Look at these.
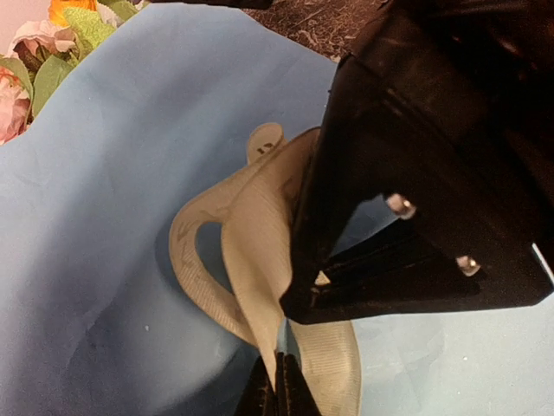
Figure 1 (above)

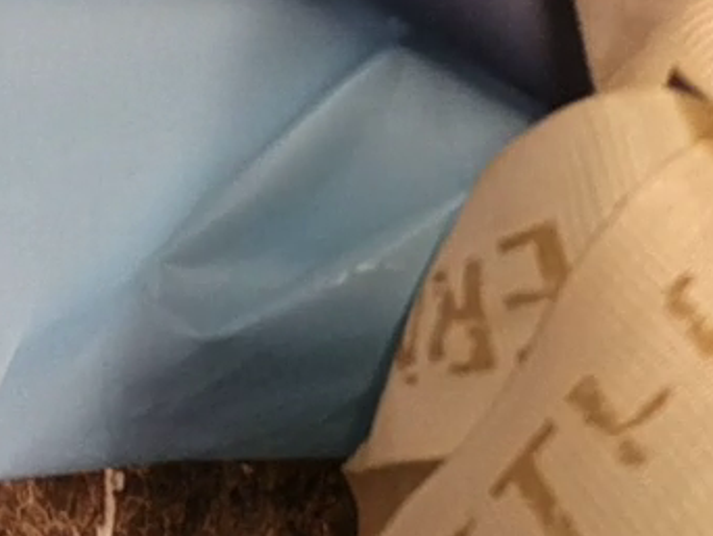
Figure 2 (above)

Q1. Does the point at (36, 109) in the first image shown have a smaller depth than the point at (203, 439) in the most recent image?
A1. No.

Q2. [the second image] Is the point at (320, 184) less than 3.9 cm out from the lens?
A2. No.

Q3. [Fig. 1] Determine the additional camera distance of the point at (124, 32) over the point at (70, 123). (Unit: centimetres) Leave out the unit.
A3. 2.6

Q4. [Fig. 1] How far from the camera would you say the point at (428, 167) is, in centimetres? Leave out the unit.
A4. 4.2

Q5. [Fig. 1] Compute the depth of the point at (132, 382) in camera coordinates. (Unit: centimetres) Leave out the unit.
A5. 7.9

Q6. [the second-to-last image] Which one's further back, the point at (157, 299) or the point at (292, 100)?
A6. point at (292, 100)

